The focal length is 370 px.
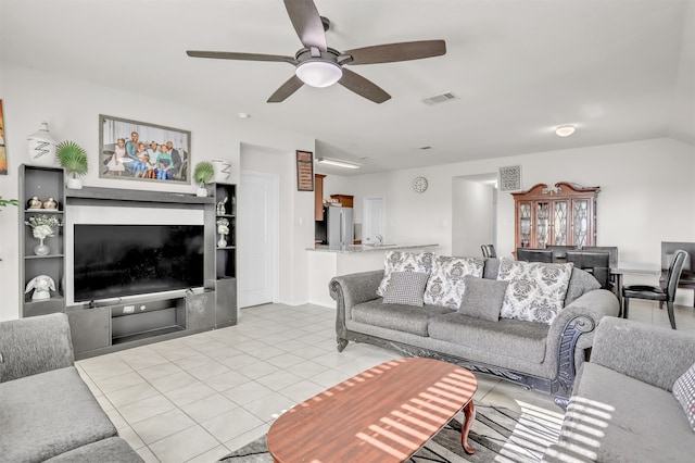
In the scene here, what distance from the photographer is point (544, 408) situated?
97.1 inches

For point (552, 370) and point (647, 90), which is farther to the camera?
point (647, 90)

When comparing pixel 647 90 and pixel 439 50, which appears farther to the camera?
pixel 647 90

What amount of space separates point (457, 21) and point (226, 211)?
3.34m

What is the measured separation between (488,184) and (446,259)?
21.1 ft

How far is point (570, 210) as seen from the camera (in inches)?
247

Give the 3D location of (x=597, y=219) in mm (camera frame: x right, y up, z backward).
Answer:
(4294, 214, -6301)

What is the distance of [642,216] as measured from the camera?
19.4ft

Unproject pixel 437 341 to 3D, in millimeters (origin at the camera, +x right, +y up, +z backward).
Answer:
(710, -874, -2912)

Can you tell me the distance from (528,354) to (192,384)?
2481mm

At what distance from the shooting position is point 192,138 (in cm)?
441

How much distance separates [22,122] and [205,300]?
2384 mm

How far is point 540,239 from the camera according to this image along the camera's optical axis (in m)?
6.61

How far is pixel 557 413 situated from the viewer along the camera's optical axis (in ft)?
7.84

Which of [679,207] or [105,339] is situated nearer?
[105,339]

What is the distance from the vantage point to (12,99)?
3256 mm

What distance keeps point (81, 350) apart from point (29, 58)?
2606 mm

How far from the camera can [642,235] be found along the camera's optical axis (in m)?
5.93

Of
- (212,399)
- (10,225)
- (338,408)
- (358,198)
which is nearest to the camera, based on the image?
(338,408)

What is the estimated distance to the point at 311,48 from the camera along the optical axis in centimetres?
226

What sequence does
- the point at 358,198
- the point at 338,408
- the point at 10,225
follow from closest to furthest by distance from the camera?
1. the point at 338,408
2. the point at 10,225
3. the point at 358,198

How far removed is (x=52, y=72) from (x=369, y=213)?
7.13 metres

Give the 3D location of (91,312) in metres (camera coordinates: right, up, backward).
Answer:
(-2.38, -0.75, -3.42)
